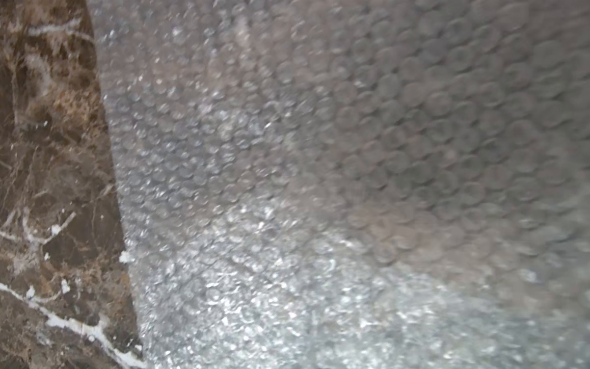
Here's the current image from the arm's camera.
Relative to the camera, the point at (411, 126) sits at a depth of 16.3cm.
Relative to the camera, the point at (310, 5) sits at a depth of 16.9cm.
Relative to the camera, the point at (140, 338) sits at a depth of 21.3cm.
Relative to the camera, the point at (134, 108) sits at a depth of 19.8cm.
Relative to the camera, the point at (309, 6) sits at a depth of 17.0cm.
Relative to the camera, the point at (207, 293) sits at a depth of 19.7cm.
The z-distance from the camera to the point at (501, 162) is 15.6cm.
